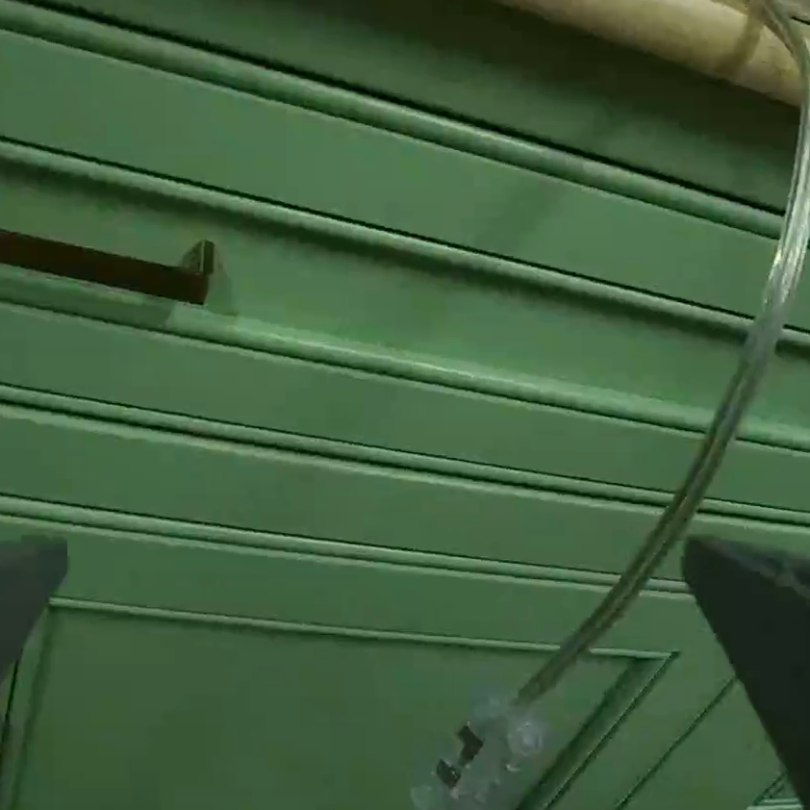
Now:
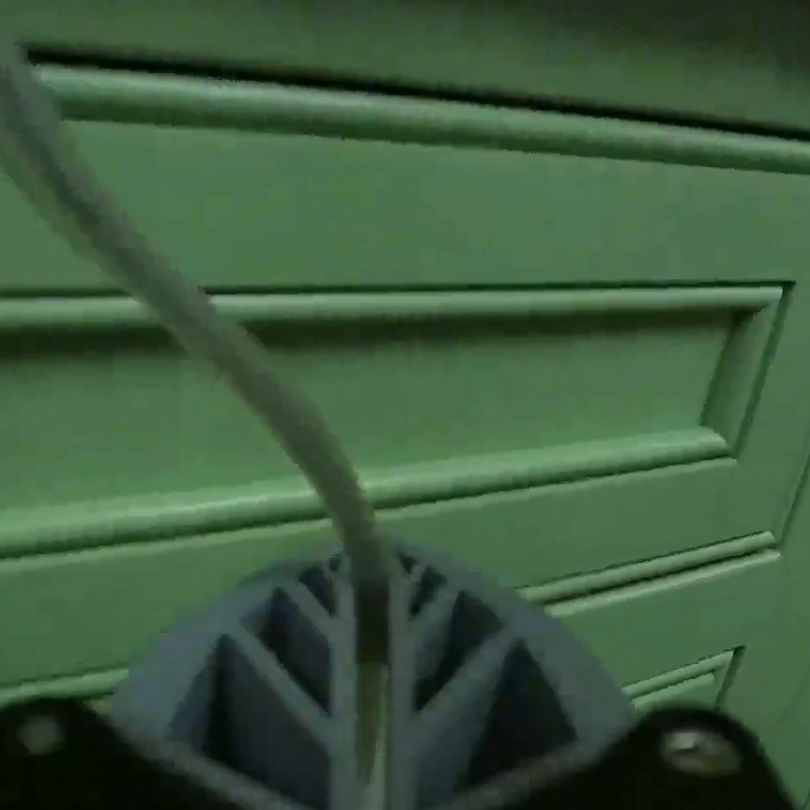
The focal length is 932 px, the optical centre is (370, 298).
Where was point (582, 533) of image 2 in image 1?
[726, 473]
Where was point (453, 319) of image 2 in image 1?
[692, 321]
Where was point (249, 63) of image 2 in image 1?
[631, 162]
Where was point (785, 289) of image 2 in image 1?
out of view
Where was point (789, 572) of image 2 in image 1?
out of view
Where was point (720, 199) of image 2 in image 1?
out of view
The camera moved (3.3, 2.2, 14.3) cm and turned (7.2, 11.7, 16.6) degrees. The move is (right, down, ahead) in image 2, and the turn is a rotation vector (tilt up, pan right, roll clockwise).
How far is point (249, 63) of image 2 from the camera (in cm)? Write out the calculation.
Same point in image 1: (631, 162)
Lens distortion: small
Without the rotation = (631, 162) rotated by (-7.2, -11.7, -16.6) degrees = (404, 242)
Shift in y = 242 − 63 = 179 px
Pixels from centre = 242 − 298 = -56 px
Depth = (focal length × move down − pixels from centre × move ahead) / shift = (932 × 2.2 − (-56) × 14.3) / 179 = (2050.4 − (-800.8)) / 179 = 2851.2 / 179 = 15.9 cm
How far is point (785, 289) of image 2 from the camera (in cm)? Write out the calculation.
Same point in image 1: out of view, so can't triangulate
Depth ≈ 25.9 cm
